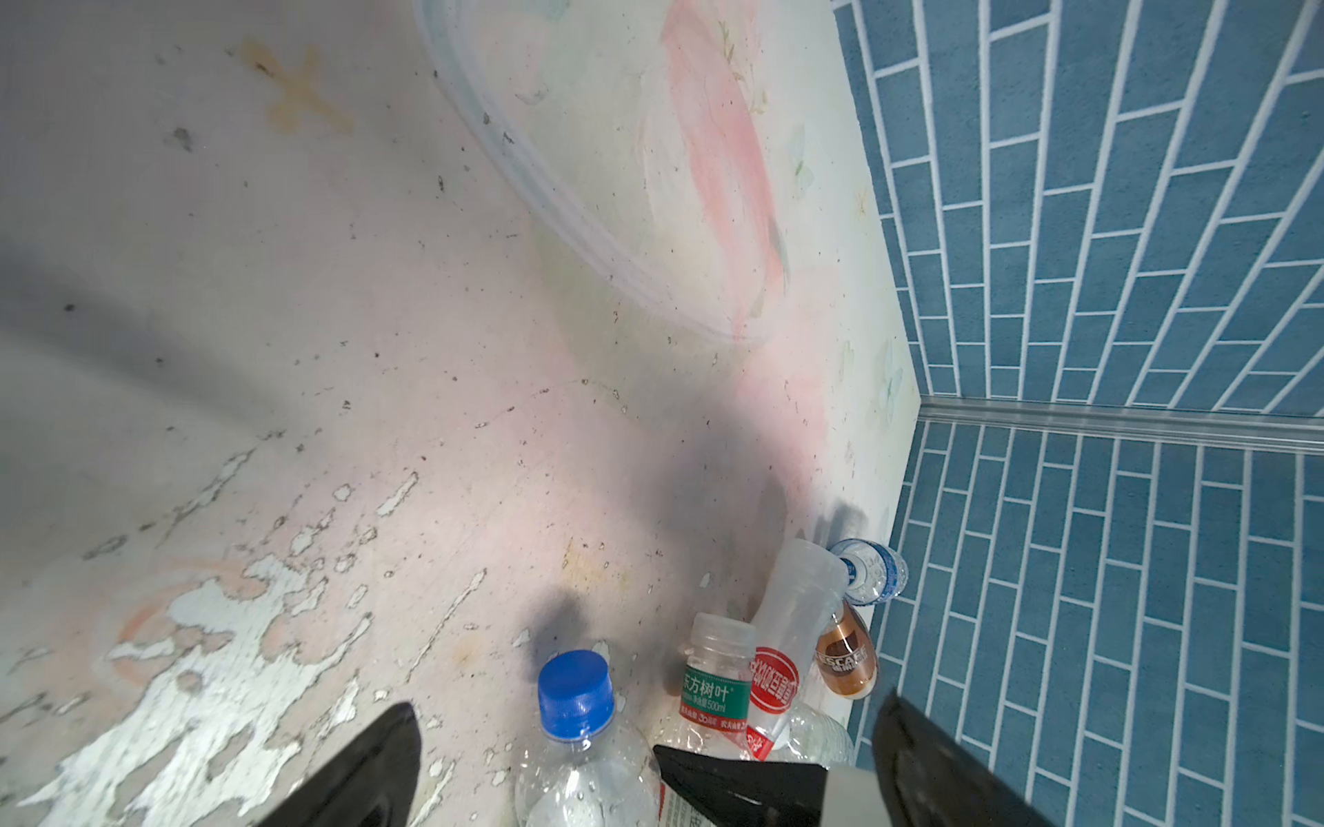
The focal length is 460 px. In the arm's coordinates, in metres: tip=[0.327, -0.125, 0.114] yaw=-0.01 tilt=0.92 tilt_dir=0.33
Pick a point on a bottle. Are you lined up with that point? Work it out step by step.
Bottle: at (586, 782)
Spot straight below the gripper: (401, 573)
Gap right in the image ≈ 0.051 m
Gap up in the image ≈ -0.096 m
Image right, in the arm's axes = (cos(yaw), sin(yaw)) = (cos(-0.01), sin(-0.01)) = (1.000, -0.010)
Image up, in the arm's axes = (-sin(yaw), cos(yaw)) = (0.010, 1.000)
Move = gap right × image right + gap up × image up = 0.051 × (1.000, -0.010) + (-0.096) × (0.010, 1.000) = (0.050, -0.097) m
Target = tip + move = (0.327, -0.125) + (0.050, -0.097) = (0.377, -0.222) m
Distance to move = √(0.050² + (-0.097)²) = 0.109 m
Lined up (within 0.02 m)? 0.109 ≥ 0.02, so no
